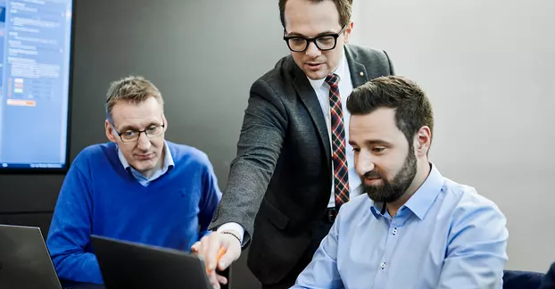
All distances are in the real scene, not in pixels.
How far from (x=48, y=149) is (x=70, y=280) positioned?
2.63 feet

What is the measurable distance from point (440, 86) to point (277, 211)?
1.58 metres

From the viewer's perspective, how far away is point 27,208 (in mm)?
2745

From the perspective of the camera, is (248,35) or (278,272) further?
(248,35)

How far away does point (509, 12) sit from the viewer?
2989 mm

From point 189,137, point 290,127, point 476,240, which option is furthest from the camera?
point 189,137

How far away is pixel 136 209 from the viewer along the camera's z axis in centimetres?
246

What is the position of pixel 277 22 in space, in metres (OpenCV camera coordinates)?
(0.00, -0.72, 3.54)

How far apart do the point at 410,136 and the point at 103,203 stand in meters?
1.36

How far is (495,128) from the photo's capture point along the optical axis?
3.05 metres

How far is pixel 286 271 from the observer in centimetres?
215

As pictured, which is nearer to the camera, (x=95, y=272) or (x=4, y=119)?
(x=95, y=272)

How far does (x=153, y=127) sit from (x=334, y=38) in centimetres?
87

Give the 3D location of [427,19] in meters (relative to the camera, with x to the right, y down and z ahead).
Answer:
(0.85, -0.71, 3.40)

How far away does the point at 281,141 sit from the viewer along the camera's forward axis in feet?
6.79

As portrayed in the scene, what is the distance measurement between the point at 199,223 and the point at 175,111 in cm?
79

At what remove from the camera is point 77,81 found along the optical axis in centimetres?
286

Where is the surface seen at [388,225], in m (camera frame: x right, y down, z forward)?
(0.32, 0.23, 1.72)

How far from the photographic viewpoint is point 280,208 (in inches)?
85.5

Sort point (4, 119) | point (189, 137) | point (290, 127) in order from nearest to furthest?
point (290, 127) → point (4, 119) → point (189, 137)

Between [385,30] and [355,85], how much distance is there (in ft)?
5.39

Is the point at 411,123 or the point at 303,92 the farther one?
the point at 303,92

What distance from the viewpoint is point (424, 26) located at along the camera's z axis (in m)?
3.42
